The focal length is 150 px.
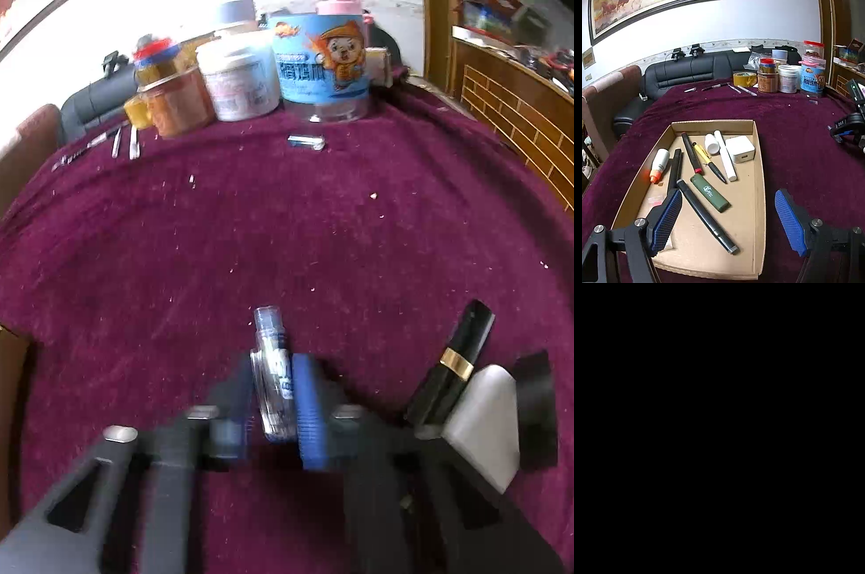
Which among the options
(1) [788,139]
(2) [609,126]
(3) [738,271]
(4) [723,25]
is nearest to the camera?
(3) [738,271]

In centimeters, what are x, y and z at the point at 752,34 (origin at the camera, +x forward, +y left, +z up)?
(141.5, -31.5, 121.3)

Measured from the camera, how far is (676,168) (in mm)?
270

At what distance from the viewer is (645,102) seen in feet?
4.608

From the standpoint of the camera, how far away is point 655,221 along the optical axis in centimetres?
7.1

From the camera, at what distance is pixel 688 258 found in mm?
150

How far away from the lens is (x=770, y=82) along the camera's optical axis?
0.536 meters

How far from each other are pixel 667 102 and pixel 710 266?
22.01 inches

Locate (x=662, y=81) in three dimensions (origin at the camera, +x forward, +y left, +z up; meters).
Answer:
(1.473, 0.656, 0.648)

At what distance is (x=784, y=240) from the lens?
160 millimetres

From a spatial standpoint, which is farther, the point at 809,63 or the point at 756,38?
the point at 756,38

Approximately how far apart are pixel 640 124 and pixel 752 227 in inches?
17.81

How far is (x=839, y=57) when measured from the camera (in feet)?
3.089

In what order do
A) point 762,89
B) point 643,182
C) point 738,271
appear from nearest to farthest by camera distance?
point 738,271 < point 643,182 < point 762,89

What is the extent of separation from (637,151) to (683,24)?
1684 millimetres

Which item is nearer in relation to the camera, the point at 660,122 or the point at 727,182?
the point at 727,182

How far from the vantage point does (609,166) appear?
0.302 m

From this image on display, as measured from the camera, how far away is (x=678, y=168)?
27.4 cm

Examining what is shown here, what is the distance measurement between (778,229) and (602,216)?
303mm

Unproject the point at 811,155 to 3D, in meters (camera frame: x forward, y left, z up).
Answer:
(0.279, -0.179, -0.027)

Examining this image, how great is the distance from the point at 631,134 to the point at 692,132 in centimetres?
21.1

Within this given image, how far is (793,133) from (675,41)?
1737 millimetres

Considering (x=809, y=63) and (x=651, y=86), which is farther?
(x=651, y=86)
